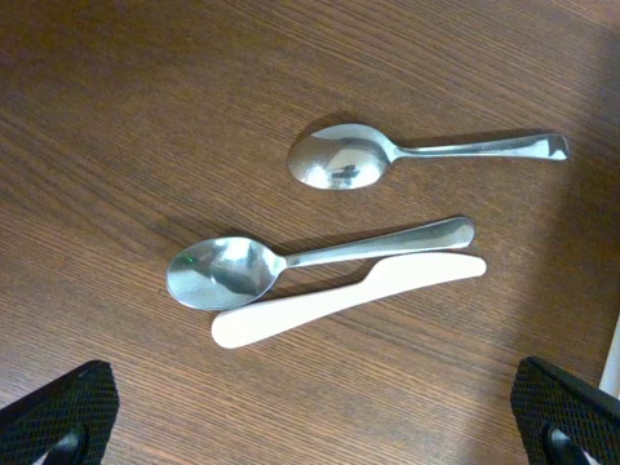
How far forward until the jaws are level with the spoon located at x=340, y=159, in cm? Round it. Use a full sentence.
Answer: Along the tool axis, the spoon located at x=340, y=159 sits beyond the tool tip by 19 centimeters.
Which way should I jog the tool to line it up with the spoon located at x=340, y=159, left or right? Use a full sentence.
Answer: Relative to the gripper, the spoon located at x=340, y=159 is on the right.
